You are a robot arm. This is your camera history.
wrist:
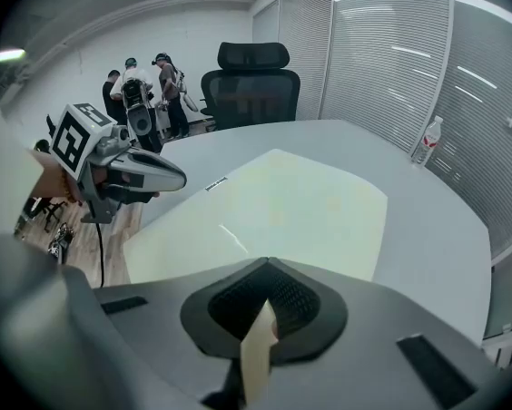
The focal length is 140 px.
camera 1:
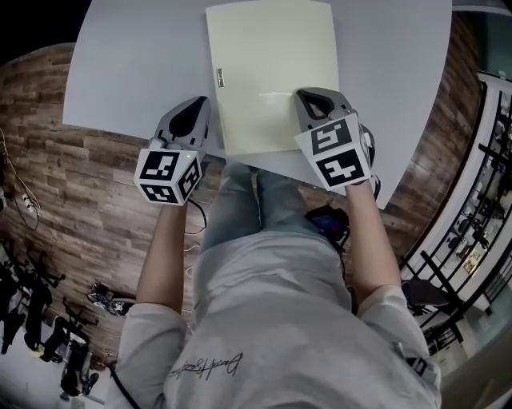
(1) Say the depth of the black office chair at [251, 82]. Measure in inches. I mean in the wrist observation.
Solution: 20.8 inches
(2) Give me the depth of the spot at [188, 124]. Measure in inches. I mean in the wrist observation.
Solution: 110.7 inches
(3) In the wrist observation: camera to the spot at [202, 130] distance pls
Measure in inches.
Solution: 102.1 inches
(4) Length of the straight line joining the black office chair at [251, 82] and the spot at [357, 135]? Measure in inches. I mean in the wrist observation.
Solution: 22.8 inches
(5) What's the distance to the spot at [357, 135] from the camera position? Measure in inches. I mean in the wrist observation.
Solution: 19.8 inches
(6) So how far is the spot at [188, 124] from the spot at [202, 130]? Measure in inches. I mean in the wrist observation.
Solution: 23.7 inches
